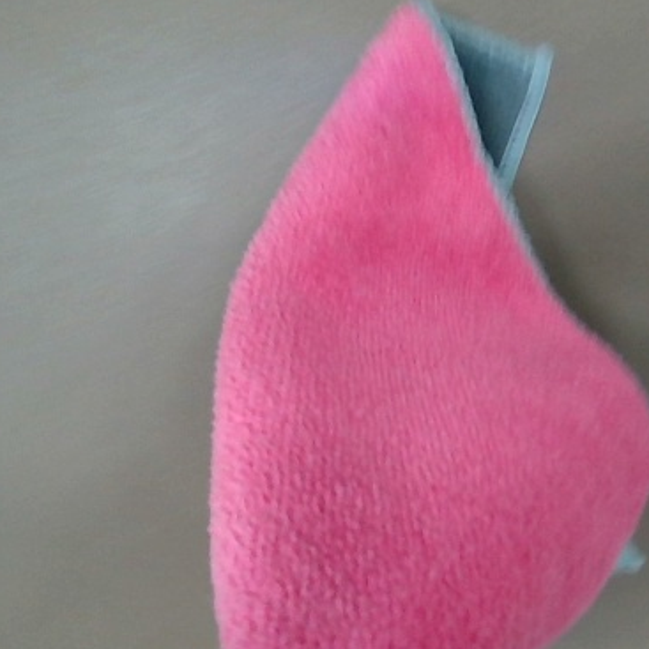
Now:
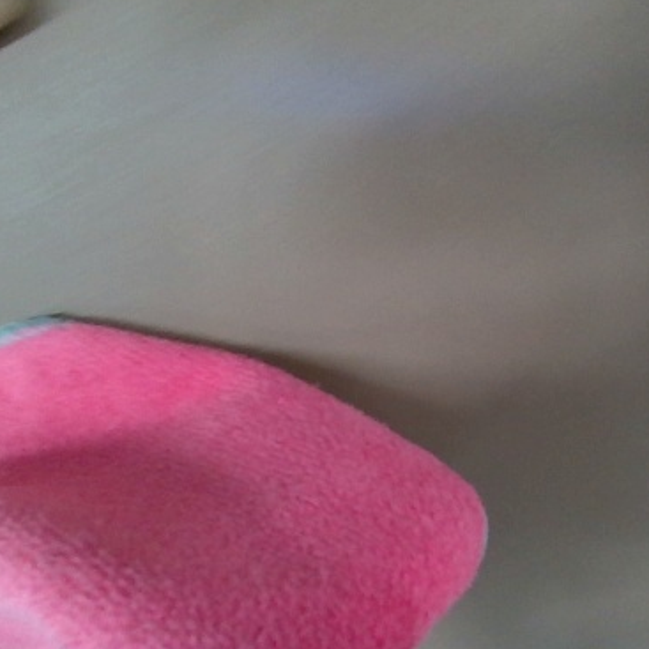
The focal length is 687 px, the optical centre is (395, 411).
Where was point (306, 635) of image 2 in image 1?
moved
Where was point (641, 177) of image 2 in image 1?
out of view
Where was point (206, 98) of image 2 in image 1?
out of view
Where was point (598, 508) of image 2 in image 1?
out of view
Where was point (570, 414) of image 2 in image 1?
out of view
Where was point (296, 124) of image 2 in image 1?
out of view
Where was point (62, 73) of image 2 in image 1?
out of view
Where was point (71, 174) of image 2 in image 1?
out of view
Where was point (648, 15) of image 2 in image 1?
out of view
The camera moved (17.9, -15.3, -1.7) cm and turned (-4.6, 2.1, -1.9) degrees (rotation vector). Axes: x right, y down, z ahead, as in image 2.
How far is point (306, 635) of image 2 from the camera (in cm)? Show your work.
In image 1: it moved, so can't triangulate
Depth ≈ 11.3 cm
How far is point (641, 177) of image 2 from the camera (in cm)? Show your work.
In image 1: out of view, so can't triangulate
Depth ≈ 16.4 cm
